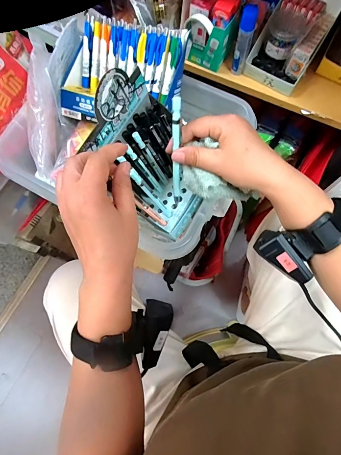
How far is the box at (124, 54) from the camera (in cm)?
44.7
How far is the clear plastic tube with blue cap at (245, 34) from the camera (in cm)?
54.6
